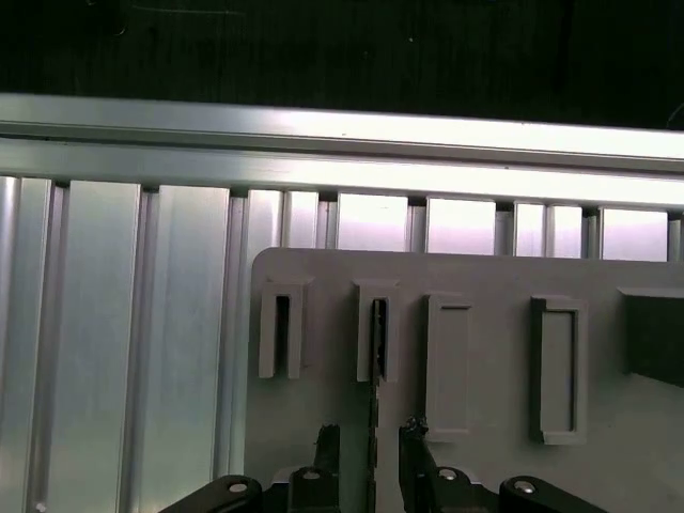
Compare the depth of the spot at (316, 19) and the spot at (286, 148); which is closer to the camera?
The spot at (286, 148)
Compare the depth of the spot at (579, 117) and the spot at (658, 436); which is closer to the camera?
The spot at (658, 436)
Depth of the spot at (460, 333) from the viewer?
17 centimetres
What is the distance between the camera and the spot at (129, 338)?
18 centimetres
How far from the camera would you say the spot at (562, 367) is?
17 centimetres
